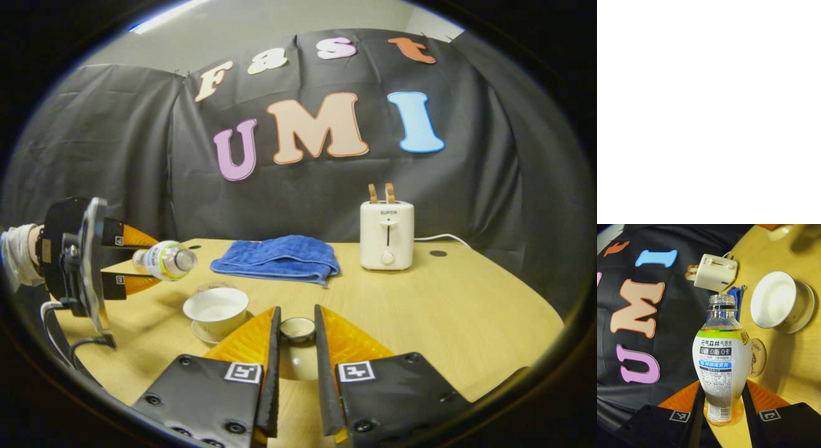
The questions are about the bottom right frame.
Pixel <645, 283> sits 554 mm from the camera.
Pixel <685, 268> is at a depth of 605 mm.
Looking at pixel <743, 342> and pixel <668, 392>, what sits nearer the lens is pixel <743, 342>.
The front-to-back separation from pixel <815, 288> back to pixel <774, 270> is 94 mm.
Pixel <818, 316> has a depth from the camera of 103 mm.
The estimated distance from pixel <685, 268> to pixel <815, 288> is 700 mm.
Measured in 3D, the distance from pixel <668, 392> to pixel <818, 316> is 748 mm.
